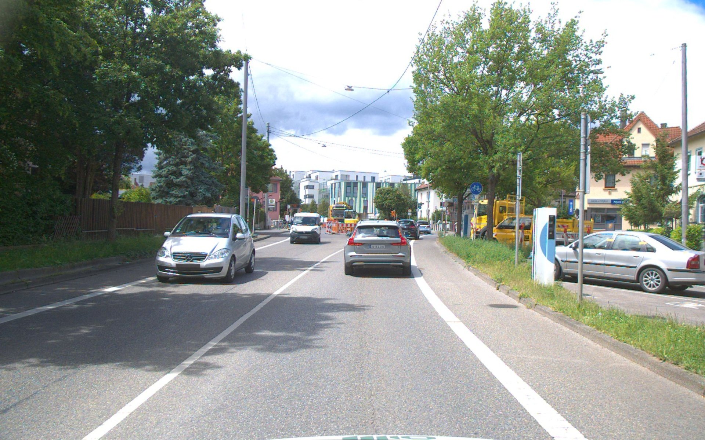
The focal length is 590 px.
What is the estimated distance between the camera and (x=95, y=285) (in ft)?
42.9

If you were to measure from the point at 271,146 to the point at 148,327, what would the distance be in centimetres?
4821

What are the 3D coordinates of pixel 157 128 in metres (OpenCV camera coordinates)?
(-6.75, -2.82, 19.97)

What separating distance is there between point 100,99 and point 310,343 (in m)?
16.3

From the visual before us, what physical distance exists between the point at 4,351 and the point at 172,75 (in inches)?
461

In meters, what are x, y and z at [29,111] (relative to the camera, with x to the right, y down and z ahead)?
(-10.80, -3.29, 19.46)

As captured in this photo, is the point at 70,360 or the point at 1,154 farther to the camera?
the point at 1,154

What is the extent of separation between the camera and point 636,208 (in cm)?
3866

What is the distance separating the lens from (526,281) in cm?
1301

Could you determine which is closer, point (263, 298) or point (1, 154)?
point (263, 298)

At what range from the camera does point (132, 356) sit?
657 cm

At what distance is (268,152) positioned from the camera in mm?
53978

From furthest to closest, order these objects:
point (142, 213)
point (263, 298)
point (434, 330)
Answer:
point (142, 213) > point (263, 298) > point (434, 330)

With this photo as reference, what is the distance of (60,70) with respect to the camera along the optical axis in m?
19.7

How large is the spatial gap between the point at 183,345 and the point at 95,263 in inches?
398

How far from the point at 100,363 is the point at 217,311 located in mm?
3478

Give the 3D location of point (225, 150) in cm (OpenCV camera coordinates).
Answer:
(-1168, -550, 5218)

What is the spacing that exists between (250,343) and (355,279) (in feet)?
27.1

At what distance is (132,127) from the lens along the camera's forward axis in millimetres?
17208

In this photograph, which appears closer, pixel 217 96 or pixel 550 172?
pixel 217 96

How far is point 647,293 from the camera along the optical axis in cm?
1393

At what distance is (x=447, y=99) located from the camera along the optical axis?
25209 mm

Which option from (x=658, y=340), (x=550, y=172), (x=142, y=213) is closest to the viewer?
(x=658, y=340)
